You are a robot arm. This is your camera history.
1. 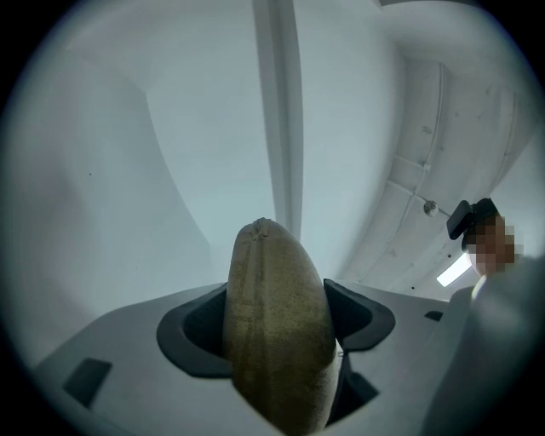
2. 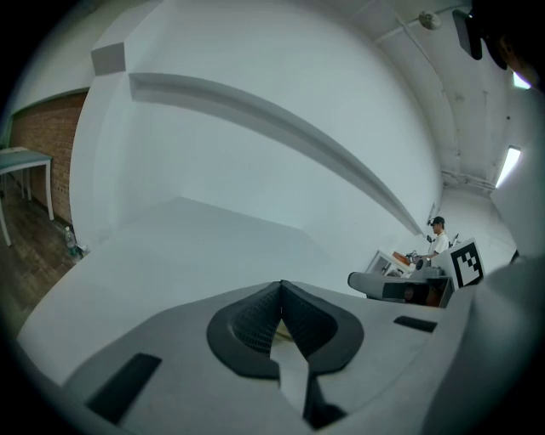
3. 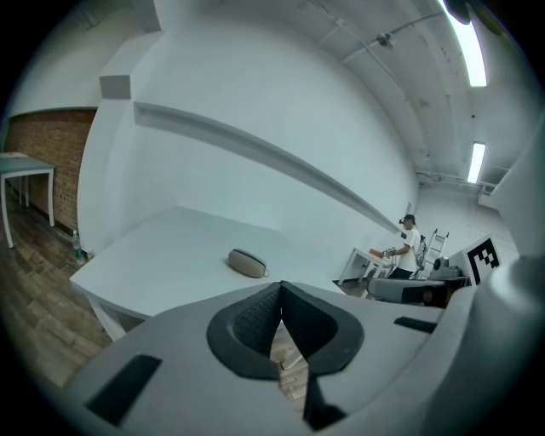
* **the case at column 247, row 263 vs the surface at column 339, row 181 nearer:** The case at column 247, row 263
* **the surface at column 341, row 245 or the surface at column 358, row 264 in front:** The surface at column 341, row 245
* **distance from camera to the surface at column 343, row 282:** 236.6 cm
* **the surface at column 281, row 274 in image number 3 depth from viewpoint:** 60.2 cm
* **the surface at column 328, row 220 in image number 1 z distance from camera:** 130.0 cm
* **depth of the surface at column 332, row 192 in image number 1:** 106.4 cm
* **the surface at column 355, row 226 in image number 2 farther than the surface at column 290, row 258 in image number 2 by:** 78.2 cm
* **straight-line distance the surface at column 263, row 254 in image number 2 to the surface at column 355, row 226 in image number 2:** 132.6 cm
